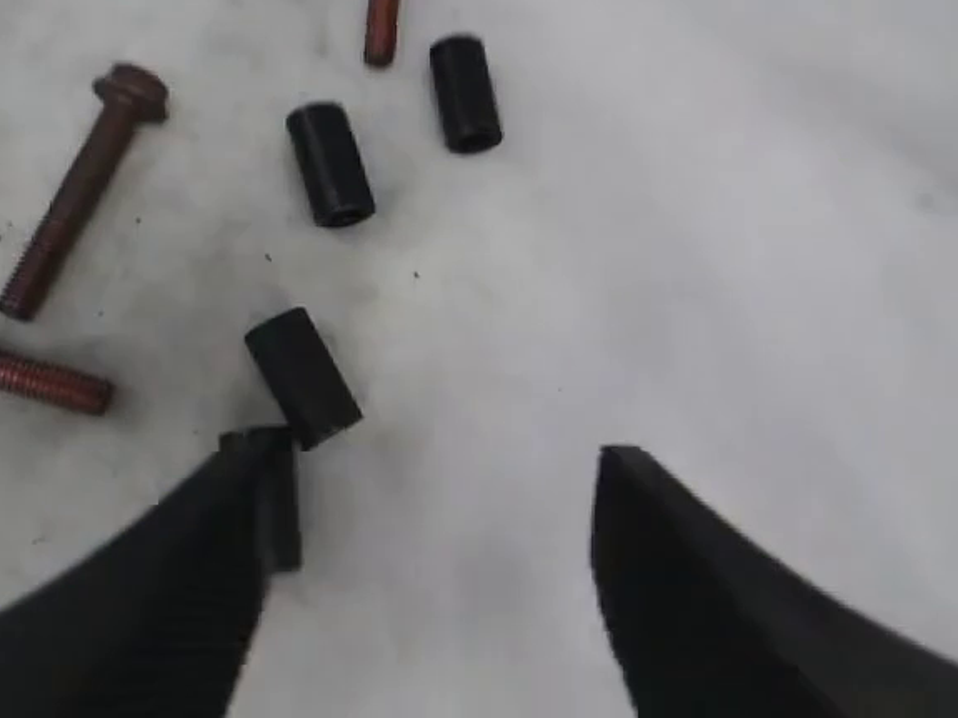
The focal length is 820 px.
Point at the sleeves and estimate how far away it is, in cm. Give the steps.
Pixel: (329, 162)
Endpoints: (313, 104), (347, 226)
Size in the image = √((347 − 313)² + (226 − 104)²) = 127 px
Real size ≈ 3.5 cm
Depth = focal length × real size ÷ size in the image = 820 × 3.5 ÷ 127 = 22.6 cm
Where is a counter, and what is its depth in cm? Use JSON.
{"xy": [725, 169], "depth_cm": 28.2}
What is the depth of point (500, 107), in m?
0.265
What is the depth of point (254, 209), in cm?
23.1
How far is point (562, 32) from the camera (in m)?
0.281
